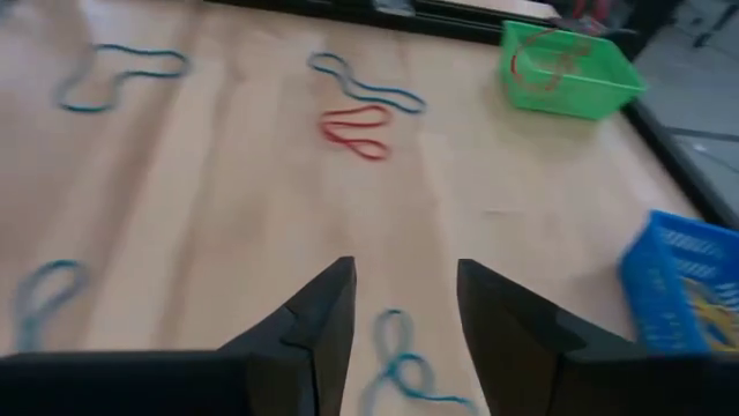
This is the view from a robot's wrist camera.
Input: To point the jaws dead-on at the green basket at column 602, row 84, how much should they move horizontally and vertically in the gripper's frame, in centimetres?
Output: right 25 cm, up 4 cm
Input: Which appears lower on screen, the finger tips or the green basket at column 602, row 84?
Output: the finger tips
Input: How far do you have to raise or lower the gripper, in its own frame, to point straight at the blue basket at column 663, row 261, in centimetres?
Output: down 7 cm
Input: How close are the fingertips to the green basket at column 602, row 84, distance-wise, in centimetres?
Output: about 43 cm
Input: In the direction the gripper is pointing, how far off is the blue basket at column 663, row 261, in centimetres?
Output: about 14 cm
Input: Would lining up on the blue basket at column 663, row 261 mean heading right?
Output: yes
